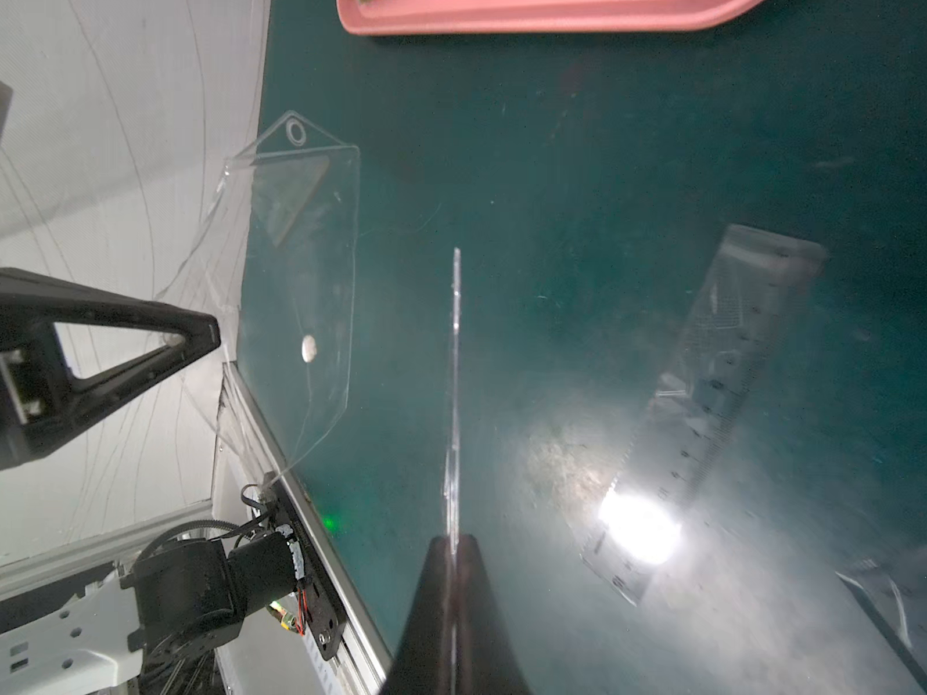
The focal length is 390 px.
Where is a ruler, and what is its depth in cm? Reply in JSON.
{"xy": [765, 267], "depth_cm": 14.4}
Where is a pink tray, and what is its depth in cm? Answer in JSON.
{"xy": [385, 21], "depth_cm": 27.2}
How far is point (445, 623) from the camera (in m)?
0.068
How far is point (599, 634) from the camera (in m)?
0.195
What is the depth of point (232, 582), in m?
0.368
